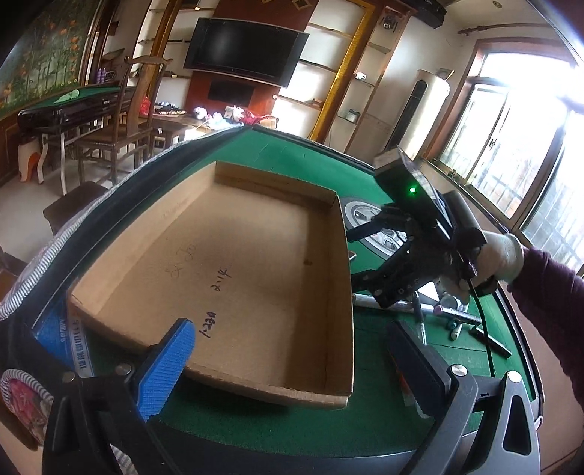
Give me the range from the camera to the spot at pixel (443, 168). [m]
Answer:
1.78
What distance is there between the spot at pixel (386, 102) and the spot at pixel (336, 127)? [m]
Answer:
0.61
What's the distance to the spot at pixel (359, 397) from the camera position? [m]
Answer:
0.16
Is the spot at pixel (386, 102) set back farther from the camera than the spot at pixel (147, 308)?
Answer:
yep
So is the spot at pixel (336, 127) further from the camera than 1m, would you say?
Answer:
yep
